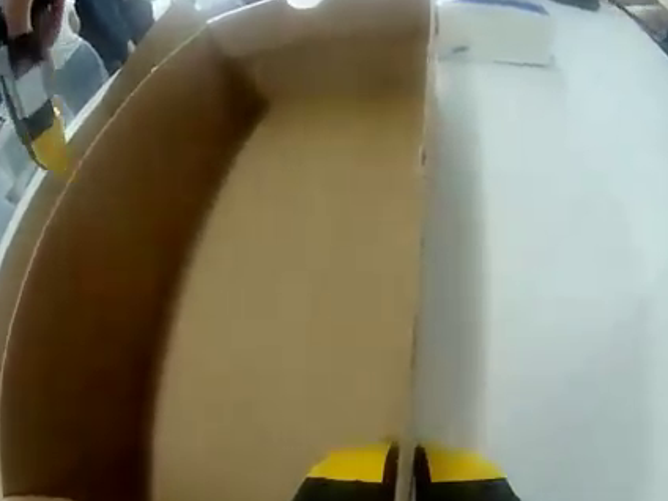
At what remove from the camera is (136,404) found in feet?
0.48

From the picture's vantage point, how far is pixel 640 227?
0.13m

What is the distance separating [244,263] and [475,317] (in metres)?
0.12

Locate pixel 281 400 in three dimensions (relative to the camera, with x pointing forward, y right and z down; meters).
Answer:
(0.133, -0.025, 0.064)

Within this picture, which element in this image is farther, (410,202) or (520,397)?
(410,202)

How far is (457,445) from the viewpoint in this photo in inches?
4.24

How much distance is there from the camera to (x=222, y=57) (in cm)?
20.8

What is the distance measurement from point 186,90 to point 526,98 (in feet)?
0.78

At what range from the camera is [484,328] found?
12.9 cm

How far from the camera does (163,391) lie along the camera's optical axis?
15.1cm

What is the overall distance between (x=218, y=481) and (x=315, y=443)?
0.177ft

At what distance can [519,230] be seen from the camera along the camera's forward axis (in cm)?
14.8

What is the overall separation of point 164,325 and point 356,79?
0.20 metres

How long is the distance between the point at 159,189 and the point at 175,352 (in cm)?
9.3

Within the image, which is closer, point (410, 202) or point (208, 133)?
point (410, 202)

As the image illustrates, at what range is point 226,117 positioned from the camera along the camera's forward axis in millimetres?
226

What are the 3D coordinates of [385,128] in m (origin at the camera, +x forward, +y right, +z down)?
(0.203, 0.030, -0.079)

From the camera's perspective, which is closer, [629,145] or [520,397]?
[520,397]

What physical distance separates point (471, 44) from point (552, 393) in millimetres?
265

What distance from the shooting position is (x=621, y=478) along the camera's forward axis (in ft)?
0.24

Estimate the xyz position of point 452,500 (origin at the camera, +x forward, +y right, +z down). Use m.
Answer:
(0.063, 0.028, 0.063)
